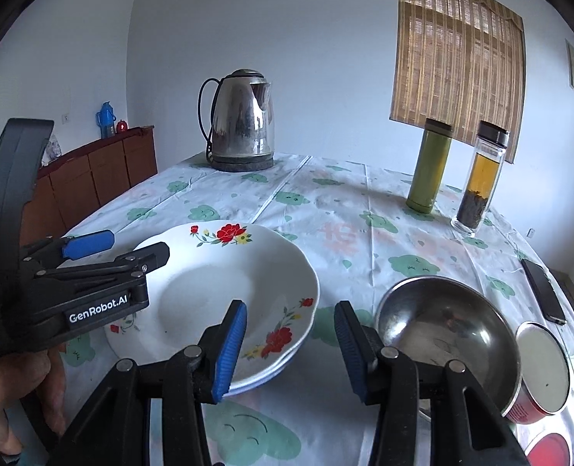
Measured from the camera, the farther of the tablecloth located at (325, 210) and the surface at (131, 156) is the surface at (131, 156).
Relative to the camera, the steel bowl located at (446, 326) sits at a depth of 15.0 centimeters.
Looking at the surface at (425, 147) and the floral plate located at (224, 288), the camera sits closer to the floral plate located at (224, 288).
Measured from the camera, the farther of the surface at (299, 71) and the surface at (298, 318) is the surface at (299, 71).
